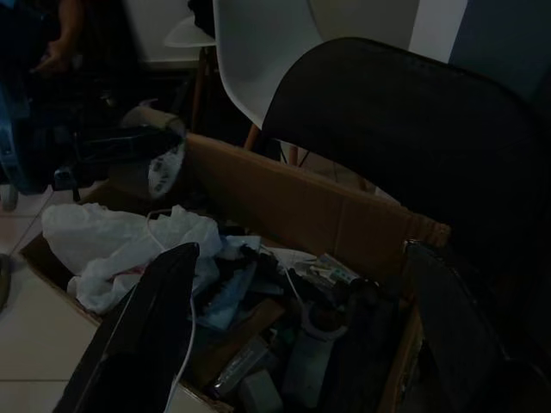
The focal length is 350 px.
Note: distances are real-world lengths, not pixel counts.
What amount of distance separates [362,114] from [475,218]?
195mm

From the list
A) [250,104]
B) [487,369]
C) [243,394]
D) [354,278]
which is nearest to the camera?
[487,369]

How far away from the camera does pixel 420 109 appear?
434 mm

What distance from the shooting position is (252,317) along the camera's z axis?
1.458 ft

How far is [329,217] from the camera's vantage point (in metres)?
0.51

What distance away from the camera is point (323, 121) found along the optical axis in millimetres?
513

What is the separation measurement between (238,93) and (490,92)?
0.72 metres

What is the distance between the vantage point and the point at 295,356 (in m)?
0.41

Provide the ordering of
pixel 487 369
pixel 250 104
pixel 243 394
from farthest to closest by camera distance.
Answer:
pixel 250 104, pixel 243 394, pixel 487 369

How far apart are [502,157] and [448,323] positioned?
382 mm

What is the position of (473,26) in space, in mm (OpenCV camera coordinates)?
(240, -213, 422)

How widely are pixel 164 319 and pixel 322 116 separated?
1.545 feet

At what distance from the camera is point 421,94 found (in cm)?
43.5

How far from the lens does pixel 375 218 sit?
0.47 metres

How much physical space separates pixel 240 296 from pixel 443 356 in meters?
0.40

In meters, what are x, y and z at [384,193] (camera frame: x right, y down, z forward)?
(0.149, -0.012, 0.478)

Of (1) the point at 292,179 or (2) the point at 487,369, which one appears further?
(1) the point at 292,179

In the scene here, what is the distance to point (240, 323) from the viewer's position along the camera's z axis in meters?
0.44

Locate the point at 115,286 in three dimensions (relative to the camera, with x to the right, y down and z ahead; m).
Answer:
(-0.175, 0.093, 0.382)

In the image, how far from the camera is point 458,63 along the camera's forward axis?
0.45 metres

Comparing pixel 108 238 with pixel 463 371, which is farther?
pixel 108 238

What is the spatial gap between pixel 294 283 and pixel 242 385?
0.17 metres

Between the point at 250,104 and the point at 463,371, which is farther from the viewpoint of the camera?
the point at 250,104
